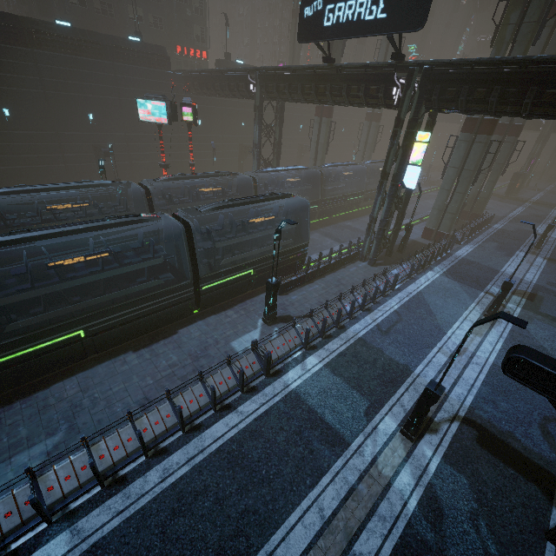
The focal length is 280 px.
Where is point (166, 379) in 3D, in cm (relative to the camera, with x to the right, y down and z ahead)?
(-440, 399, 1097)

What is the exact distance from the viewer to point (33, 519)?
696 centimetres

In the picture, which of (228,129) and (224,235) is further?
(228,129)

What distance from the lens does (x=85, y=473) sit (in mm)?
7676

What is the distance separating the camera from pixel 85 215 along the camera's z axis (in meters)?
15.3

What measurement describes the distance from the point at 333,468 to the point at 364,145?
40536mm

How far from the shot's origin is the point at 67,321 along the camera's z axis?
10117 mm

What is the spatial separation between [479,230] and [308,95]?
77.6ft

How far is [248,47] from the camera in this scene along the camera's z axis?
71812mm

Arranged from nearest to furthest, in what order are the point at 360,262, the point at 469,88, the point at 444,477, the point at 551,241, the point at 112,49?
the point at 444,477 → the point at 469,88 → the point at 360,262 → the point at 112,49 → the point at 551,241

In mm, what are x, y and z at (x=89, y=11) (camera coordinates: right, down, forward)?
(-20699, -29303, 30594)

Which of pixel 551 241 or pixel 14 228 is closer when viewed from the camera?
pixel 14 228

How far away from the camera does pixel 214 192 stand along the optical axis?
20.5 m

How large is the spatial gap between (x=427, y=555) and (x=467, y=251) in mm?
24189

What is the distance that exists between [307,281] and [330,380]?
765 centimetres

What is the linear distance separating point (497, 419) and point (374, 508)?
6420mm

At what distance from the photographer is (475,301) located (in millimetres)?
17922

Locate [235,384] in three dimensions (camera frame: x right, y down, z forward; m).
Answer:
(-1.62, 4.09, 10.67)

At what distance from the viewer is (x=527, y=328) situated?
1584cm

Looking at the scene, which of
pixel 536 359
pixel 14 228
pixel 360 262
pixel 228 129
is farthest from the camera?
pixel 228 129

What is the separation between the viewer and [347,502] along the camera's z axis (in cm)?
796

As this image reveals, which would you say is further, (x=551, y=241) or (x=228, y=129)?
(x=228, y=129)

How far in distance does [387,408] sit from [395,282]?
30.0 feet
